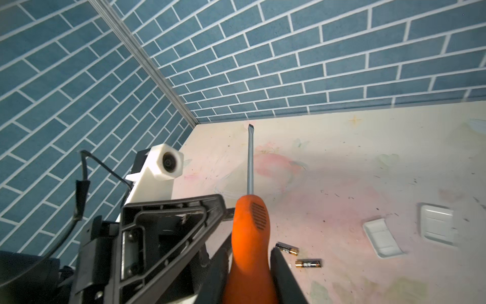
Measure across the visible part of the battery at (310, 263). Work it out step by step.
Physical span ≈ 4.5 cm
Opposite edges: (295, 263), (321, 263)
Span in pixels = 321 - 295 = 26 px
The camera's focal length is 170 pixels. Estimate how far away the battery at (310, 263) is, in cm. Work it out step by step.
Depth = focal length · physical span / span in pixels = 170 · 4.5 / 26 = 29.4 cm
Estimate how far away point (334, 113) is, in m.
0.499
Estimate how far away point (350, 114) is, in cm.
47.1
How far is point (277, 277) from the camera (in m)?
0.072
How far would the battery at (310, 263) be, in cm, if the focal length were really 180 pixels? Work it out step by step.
Depth = focal length · physical span / span in pixels = 180 · 4.5 / 26 = 31.2 cm
